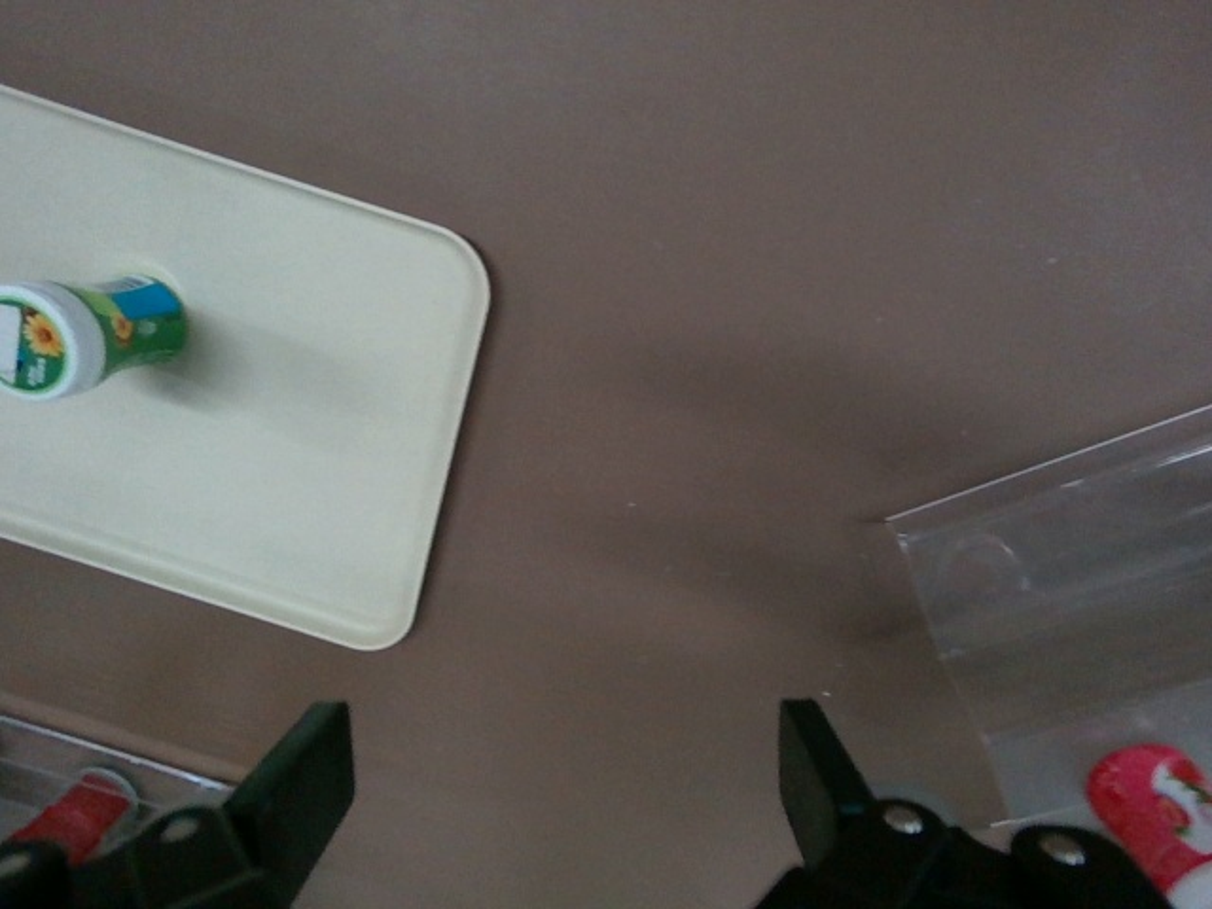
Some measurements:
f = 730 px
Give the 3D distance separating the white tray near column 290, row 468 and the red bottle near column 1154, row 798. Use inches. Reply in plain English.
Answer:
Just about 18.6 inches.
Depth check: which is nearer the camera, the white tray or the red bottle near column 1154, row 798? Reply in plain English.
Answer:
the red bottle
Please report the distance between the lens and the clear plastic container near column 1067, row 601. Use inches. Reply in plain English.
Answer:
I'd estimate 16.6 inches.
